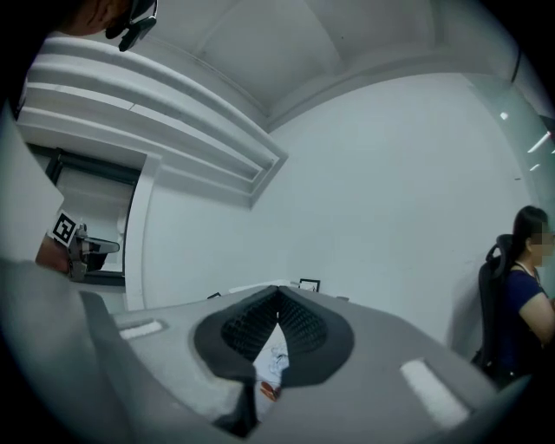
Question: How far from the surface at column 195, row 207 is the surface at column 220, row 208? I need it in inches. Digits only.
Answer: 9.3

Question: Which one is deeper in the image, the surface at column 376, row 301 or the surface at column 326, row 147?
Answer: surface at column 326, row 147

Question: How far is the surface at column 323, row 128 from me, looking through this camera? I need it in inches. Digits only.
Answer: 39.5

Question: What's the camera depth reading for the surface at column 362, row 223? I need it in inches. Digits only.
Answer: 29.0

